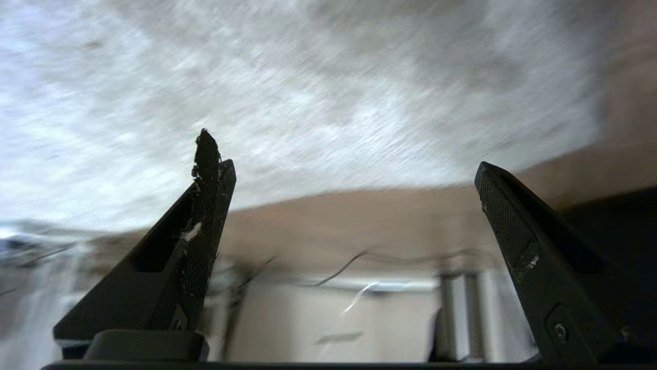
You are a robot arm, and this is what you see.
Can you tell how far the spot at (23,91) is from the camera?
24 centimeters
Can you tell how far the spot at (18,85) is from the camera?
23 centimeters
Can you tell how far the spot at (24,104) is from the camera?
25 centimeters
